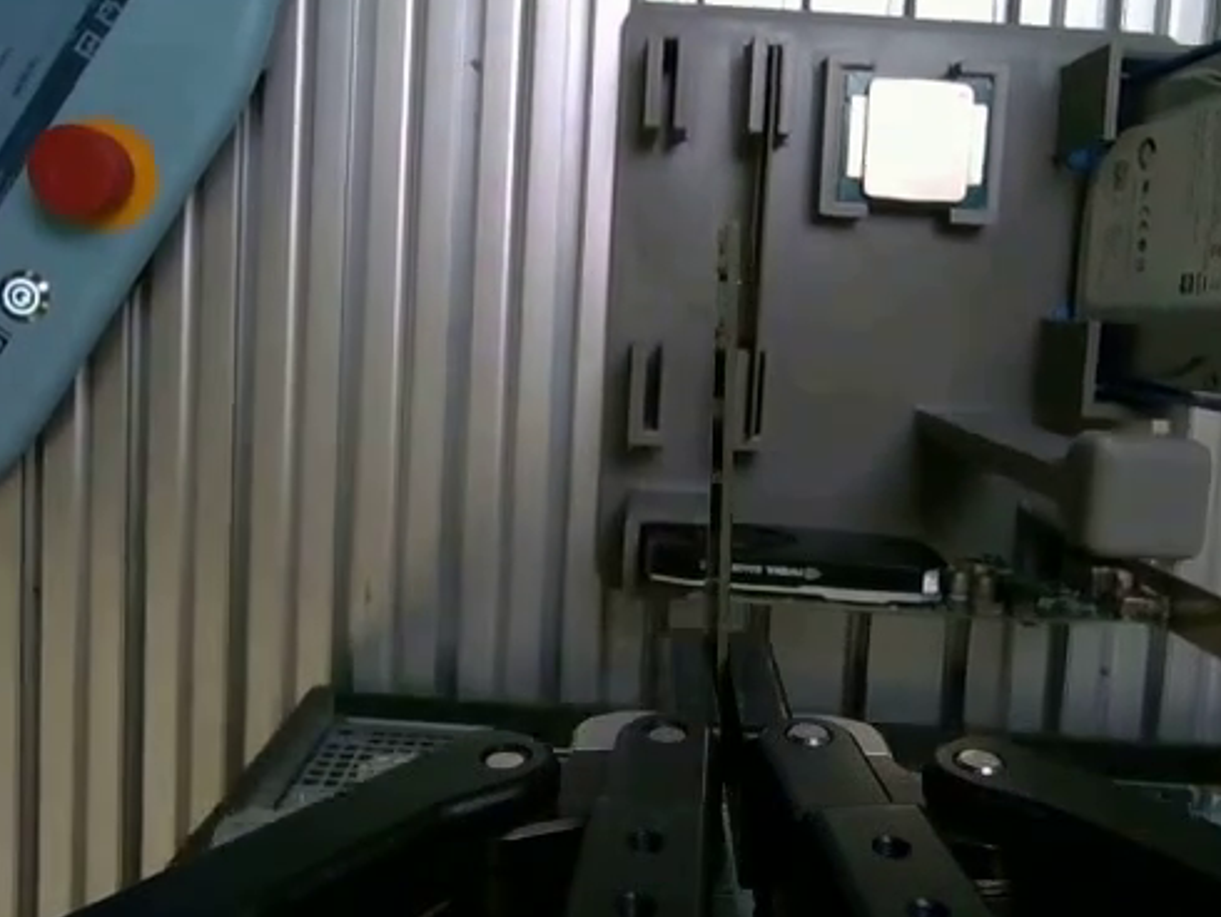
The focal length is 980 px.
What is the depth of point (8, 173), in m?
0.327
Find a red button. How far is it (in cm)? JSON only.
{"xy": [80, 170], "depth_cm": 30.6}
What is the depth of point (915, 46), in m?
0.357
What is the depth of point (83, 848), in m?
0.374
